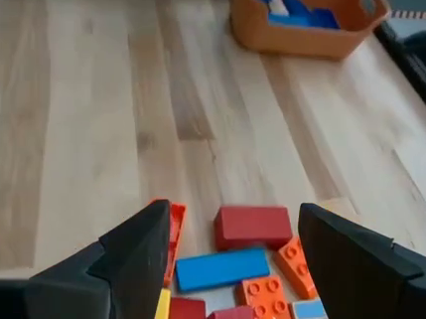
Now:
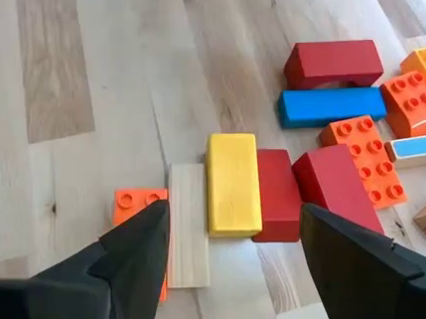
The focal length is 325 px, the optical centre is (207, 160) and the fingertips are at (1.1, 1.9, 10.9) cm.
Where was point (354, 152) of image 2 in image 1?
[259, 313]
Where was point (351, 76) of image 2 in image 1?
[263, 239]
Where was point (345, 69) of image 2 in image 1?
[259, 233]
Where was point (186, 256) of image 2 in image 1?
out of view
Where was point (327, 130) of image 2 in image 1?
[237, 289]
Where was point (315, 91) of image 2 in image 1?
[223, 254]
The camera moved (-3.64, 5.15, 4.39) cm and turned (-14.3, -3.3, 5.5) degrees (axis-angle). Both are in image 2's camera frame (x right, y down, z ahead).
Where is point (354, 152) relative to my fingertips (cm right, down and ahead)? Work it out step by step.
Match in image 1: (259, 313)
Lens distortion: small
Without the rotation = (259, 313) rotated by (14.3, 3.3, -5.5) degrees = (283, 218)
Shift in x = 283 - 354 = -71 px
Pixels from centre = 283 - 207 = 76 px
Depth = (focal length · move right - pixels from centre · move ahead) / shift = (325 · (-3.64) - 76 · 4.39) / (-71) = (-1183 - 333.64) / (-71) = -1516.64 / (-71) = 21.4 cm
Right of the camera = (x - centre x) · depth / focal length = (354 - 207) · 21.4 / 325 = 9.7 cm
Down from the camera = (y - centre y) · depth / focal length = (152 - 160) · 21.4 / 325 = -0.5 cm
Offset = (right, down, depth) - fingertips = (9.7, -0.5, 21.4) - (1.1, 1.9, 10.9) = (8.6, -2.4, 10.5) cm
Between the fingers? no
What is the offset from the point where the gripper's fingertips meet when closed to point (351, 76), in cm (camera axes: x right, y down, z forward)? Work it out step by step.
Match in image 1: (263, 239)
Lens distortion: small
Without the rotation = (263, 239) rotated by (14.3, 3.3, -5.5) degrees = (284, 150)
Shift in y = 150 - 76 = 74 px
Pixels from centre = 150 - 160 = -10 px
Depth = (focal length · move down - pixels from centre · move ahead) / shift = (325 · 5.15 - (-10) · 4.39) / 74 = (1673.75 - (-43.9)) / 74 = 1717.65 / 74 = 23.2 cm
Right of the camera = (x - centre x) · depth / focal length = (351 - 207) · 23.2 / 325 = 10.3 cm
Down from the camera = (y - centre y) · depth / focal length = (76 - 160) · 23.2 / 325 = -6.0 cm
Offset = (right, down, depth) - fingertips = (10.3, -6.0, 23.2) - (1.1, 1.9, 10.9) = (9.2, -7.9, 12.3) cm
Between the fingers? no
